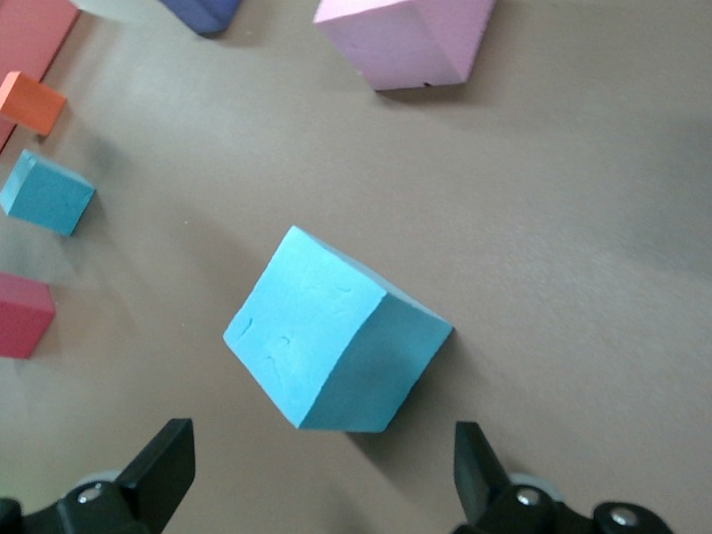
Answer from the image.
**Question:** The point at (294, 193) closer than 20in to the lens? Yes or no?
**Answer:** Yes.

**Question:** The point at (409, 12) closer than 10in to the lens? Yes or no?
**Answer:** Yes.

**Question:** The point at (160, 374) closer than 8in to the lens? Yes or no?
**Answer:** No.

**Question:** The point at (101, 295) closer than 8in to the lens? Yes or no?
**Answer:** No.

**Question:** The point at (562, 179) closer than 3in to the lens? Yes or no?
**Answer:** No.

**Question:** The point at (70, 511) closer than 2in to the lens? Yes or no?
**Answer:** No.

